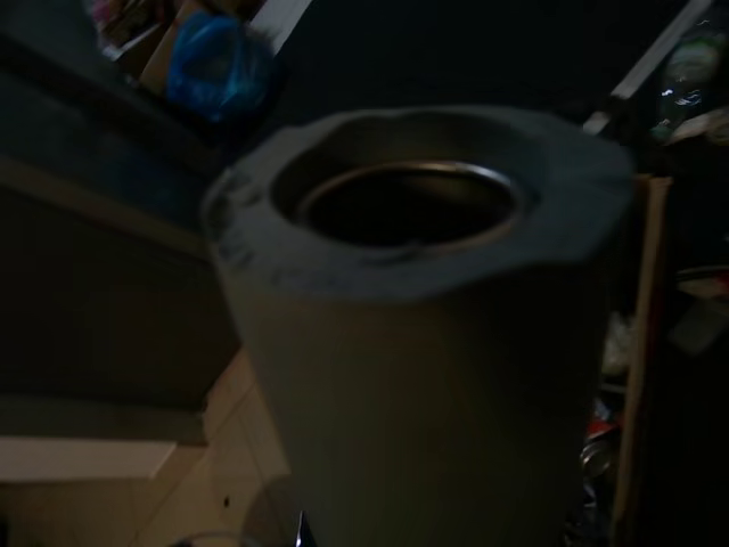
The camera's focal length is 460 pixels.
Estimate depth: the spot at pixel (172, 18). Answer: The distance between the camera and the spot at pixel (172, 18) comes out to 1.30 meters.
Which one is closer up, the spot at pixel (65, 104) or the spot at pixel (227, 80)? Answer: In the depth comparison of the spot at pixel (65, 104) and the spot at pixel (227, 80), the closer one is the spot at pixel (65, 104).
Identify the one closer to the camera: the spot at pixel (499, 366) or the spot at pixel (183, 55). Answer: Checking the spot at pixel (499, 366) against the spot at pixel (183, 55), the one with less depth is the spot at pixel (499, 366).
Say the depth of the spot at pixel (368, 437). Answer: The scene depth at the spot at pixel (368, 437) is 0.07 meters.
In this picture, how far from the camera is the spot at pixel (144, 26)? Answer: The camera is separated from the spot at pixel (144, 26) by 1.33 meters.
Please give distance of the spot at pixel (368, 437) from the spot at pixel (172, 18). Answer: The real-world distance between the spot at pixel (368, 437) and the spot at pixel (172, 18) is approximately 1.53 meters.
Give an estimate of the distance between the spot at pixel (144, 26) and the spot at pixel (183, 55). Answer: The 3D distance between the spot at pixel (144, 26) and the spot at pixel (183, 55) comes to 0.20 meters.
